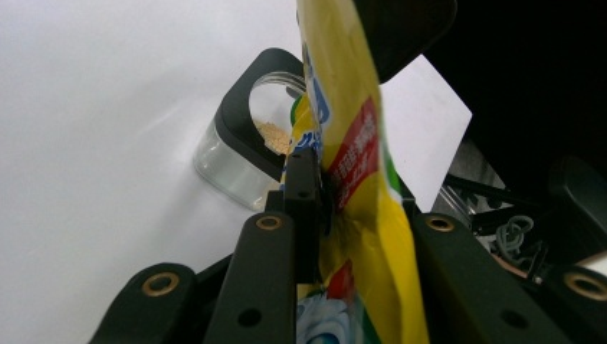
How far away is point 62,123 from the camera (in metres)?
0.195

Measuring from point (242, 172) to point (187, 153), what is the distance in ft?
0.182

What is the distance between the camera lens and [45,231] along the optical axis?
0.577 feet

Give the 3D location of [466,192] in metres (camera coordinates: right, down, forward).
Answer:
(0.769, 0.095, 1.465)

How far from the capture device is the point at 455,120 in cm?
41.6

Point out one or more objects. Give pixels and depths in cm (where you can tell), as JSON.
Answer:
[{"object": "open jar", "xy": [246, 153], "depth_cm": 17.0}, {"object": "yellow pouch", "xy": [358, 177]}]

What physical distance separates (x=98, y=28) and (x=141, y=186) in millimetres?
123

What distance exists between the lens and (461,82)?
115.1 centimetres

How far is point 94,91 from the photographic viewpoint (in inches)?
8.27

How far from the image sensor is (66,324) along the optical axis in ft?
0.553

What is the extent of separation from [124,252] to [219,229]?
0.199 ft

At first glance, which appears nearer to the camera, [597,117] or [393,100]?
[393,100]

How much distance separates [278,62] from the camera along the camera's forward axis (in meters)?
0.192

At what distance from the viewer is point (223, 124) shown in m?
0.164

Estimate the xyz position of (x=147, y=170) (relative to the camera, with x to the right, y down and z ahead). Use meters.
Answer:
(-0.107, -0.001, 0.212)

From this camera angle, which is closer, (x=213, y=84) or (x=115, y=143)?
(x=115, y=143)

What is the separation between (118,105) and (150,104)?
0.067 feet

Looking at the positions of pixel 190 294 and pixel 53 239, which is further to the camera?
pixel 53 239
